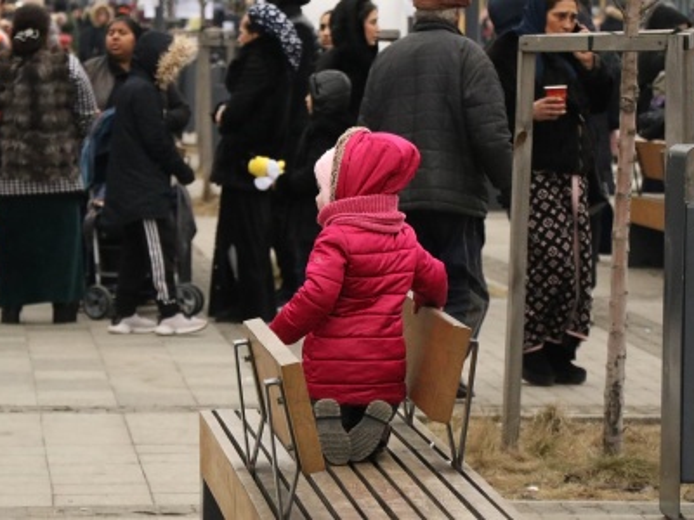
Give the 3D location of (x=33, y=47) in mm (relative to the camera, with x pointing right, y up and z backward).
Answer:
(-1679, 1139, -13070)

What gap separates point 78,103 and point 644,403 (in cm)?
396

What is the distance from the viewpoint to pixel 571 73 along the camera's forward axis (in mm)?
10693

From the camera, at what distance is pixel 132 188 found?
42.3 ft

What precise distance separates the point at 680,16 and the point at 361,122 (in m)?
6.31

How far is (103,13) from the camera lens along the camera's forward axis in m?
36.1

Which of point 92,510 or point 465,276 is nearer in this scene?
point 92,510

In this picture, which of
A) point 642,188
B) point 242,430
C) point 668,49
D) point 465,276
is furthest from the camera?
point 642,188

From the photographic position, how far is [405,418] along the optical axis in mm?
7321

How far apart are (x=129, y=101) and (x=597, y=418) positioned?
3875mm

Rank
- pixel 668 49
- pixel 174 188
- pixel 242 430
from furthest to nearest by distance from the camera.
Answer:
pixel 174 188 → pixel 668 49 → pixel 242 430

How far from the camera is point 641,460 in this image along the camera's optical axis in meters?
8.86

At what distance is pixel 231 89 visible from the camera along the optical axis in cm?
1329

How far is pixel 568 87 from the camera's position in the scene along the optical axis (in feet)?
34.8

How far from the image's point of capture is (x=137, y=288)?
13.2 metres

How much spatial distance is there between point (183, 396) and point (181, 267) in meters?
3.28

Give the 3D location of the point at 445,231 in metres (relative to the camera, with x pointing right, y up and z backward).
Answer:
(0.41, 0.12, -10.12)

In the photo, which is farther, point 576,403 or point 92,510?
point 576,403

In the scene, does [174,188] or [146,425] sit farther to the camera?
[174,188]

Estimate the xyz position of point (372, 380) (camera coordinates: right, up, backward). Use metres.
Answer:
(0.07, -0.34, -6.79)

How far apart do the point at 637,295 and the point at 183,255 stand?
3123 millimetres

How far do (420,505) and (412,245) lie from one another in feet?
3.69

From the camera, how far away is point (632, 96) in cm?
877
